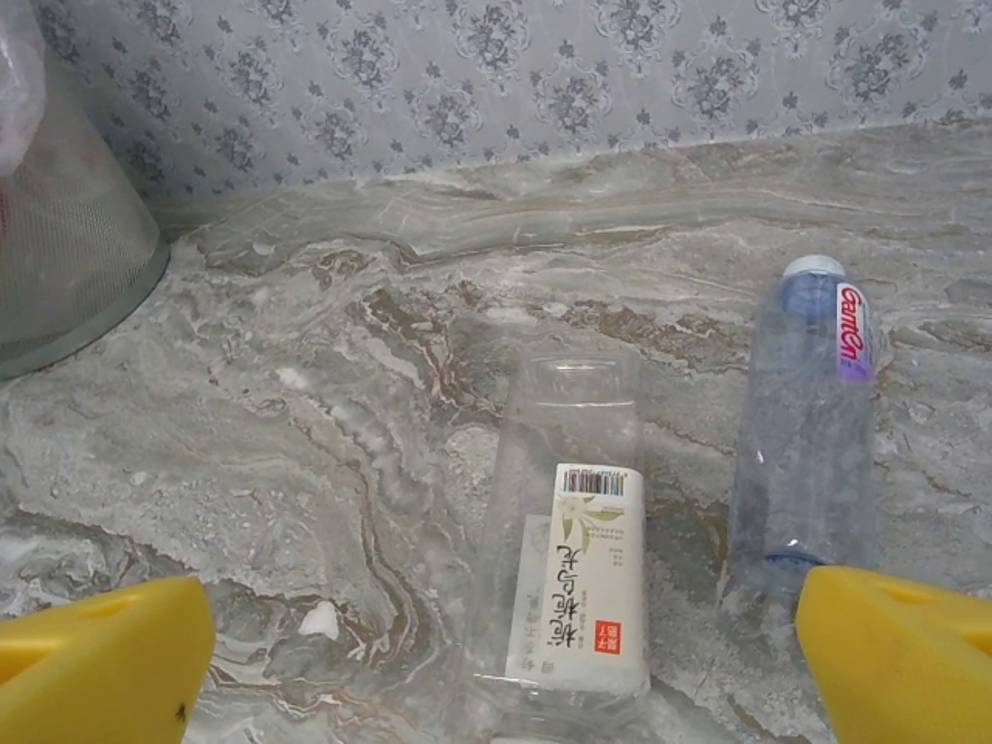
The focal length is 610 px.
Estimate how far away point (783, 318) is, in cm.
30.0
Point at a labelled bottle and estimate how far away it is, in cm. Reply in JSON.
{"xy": [803, 495], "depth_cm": 23.3}
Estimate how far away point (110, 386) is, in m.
0.457
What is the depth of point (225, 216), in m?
0.597
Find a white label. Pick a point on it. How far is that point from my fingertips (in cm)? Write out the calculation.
Where the fingertips would meet: pixel (504, 601), depth ~ 9.3 cm
White label: pixel (577, 634), depth ~ 21.9 cm
Forward = object depth - fingertip depth = 21.9 - 9.3 = 12.6 cm
Right of the fingertips ~ 2.8 cm
Down from the fingertips ~ 6.0 cm
Total distance = sqrt(forward**2 + right**2 + down**2) = sqrt(12.6**2 + 2.8**2 + 6.0**2) = 14.2 cm
